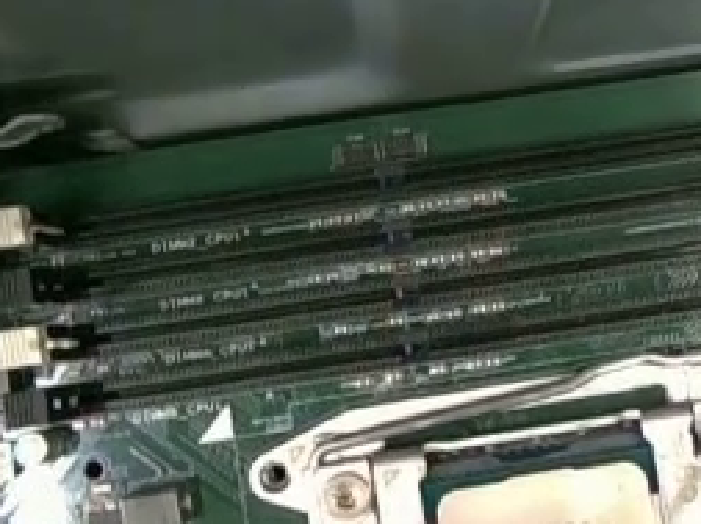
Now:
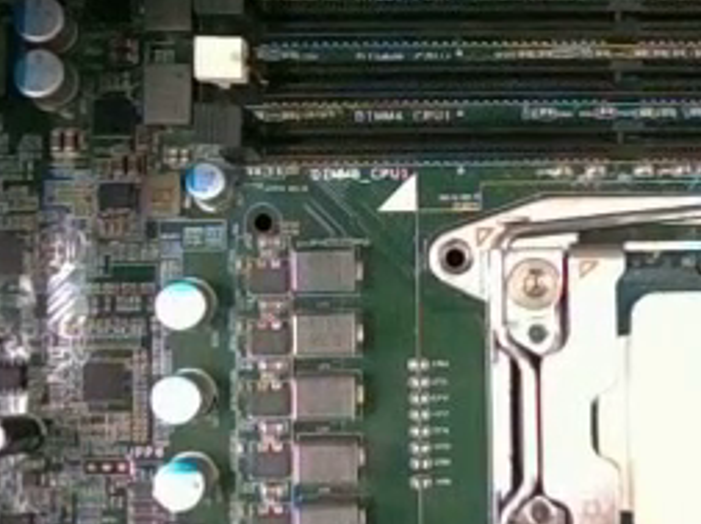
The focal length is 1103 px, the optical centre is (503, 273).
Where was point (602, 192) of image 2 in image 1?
[402, 396]
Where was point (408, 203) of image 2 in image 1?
[225, 432]
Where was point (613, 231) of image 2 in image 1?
[415, 434]
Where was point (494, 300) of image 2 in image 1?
[312, 514]
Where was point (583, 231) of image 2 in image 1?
[387, 437]
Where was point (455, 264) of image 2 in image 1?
[276, 482]
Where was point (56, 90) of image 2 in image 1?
out of view
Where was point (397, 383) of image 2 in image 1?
out of view
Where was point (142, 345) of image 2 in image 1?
out of view
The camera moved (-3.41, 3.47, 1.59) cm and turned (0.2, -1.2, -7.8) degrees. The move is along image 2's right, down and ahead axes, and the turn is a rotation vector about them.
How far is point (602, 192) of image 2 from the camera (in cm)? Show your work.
Same point in image 1: (402, 396)
Lens distortion: small
With the camera's turn undone = (402, 396) rotated by (-0.2, 1.2, 7.8) degrees = (409, 386)
Disparity in y = 386 - 192 = 194 px
Pixels from centre = 386 - 273 = 113 px
Depth = (focal length * move down - pixels from centre * move ahead) / disparity = (1103 * 3.47 - 113 * 1.59) / 194 = (3827.41 - 179.67) / 194 = 3647.74 / 194 = 18.8 cm
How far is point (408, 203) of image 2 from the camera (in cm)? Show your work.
Same point in image 1: (225, 432)
Lens distortion: small
With the camera's turn undone = (225, 432) rotated by (-0.2, 1.2, 7.8) degrees = (230, 398)
Disparity in y = 398 - 203 = 195 px
Pixels from centre = 398 - 273 = 125 px
Depth = (focal length * move down - pixels from centre * move ahead) / disparity = (1103 * 3.47 - 125 * 1.59) / 195 = (3827.41 - 198.75) / 195 = 3628.66 / 195 = 18.6 cm
